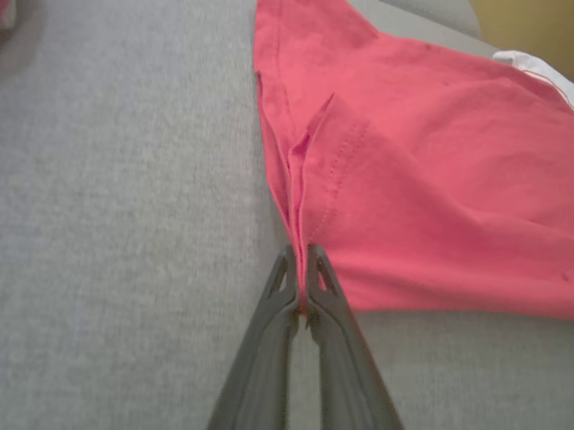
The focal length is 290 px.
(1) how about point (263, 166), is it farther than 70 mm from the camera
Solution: yes
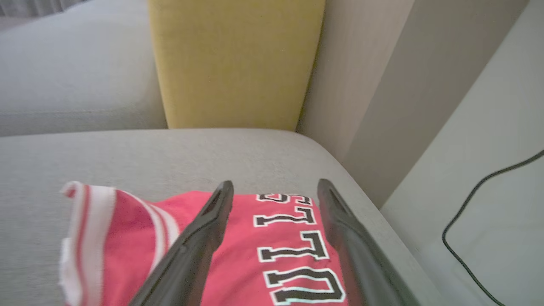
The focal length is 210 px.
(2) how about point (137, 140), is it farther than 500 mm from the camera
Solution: no
